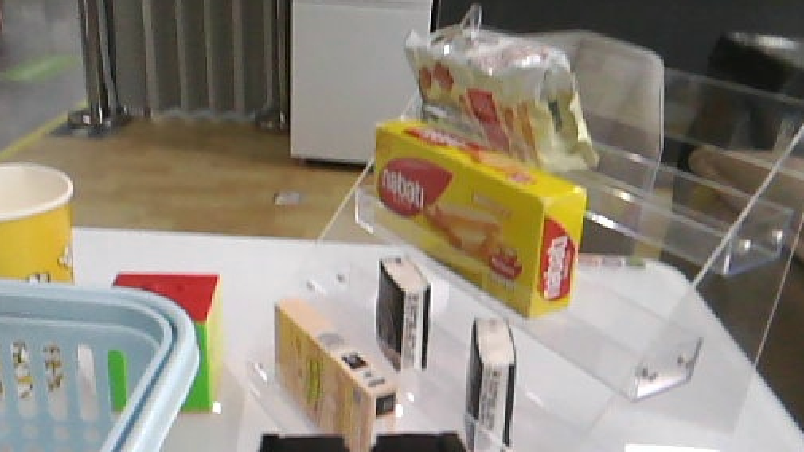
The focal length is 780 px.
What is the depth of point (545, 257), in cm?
50.1
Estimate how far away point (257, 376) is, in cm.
69.2
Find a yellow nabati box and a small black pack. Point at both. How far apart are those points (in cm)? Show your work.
Yellow nabati box: at (478, 215), depth ≈ 53.8 cm
Small black pack: at (403, 312), depth ≈ 55.9 cm
Difference across the image ≈ 8.4 cm
Depth difference = 55.9 − 53.8 = 2.1 cm
Straight-line distance = √(difference across the image² + depth difference²) = √(8.4² + 2.1²) = 8.7 cm
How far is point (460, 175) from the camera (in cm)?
54.6
